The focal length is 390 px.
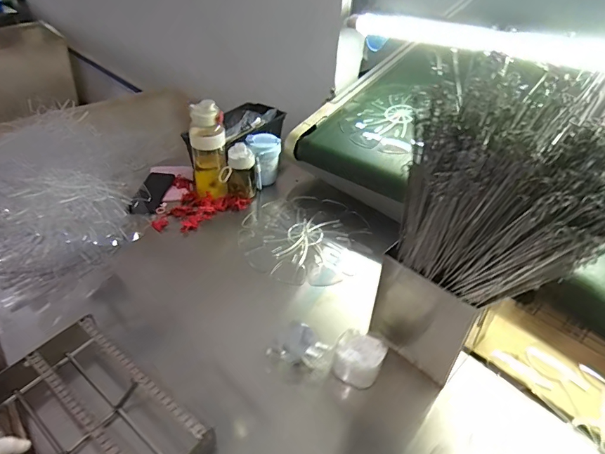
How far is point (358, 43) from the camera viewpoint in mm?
1191

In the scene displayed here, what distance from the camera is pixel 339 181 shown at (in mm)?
1129

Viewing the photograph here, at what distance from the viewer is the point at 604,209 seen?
1.188 feet

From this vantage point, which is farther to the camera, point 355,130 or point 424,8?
point 424,8

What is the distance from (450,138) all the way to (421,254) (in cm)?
17.0

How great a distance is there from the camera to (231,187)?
1032 mm

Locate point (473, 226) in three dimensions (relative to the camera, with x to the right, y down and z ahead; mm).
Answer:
(201, 0, 482)

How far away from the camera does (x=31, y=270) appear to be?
780 millimetres

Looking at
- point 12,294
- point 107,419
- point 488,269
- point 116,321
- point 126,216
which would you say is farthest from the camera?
point 116,321

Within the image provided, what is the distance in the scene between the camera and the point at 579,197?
0.372m

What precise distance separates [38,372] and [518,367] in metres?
0.785

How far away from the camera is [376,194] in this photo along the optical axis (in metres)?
1.116

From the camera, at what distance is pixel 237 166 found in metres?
0.989

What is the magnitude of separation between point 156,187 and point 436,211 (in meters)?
0.810

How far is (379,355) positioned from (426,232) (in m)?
0.234

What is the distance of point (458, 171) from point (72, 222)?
0.762 m

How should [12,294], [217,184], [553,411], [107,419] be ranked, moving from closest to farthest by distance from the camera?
[107,419] → [553,411] → [12,294] → [217,184]

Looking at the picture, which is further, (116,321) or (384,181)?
(116,321)

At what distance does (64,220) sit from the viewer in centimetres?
79.6

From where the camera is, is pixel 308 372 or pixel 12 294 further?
pixel 12 294

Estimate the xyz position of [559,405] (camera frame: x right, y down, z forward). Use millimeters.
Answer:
(391, 273, 633)

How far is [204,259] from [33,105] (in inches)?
35.20

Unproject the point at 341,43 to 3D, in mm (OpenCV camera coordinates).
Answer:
(112, -546, 1176)
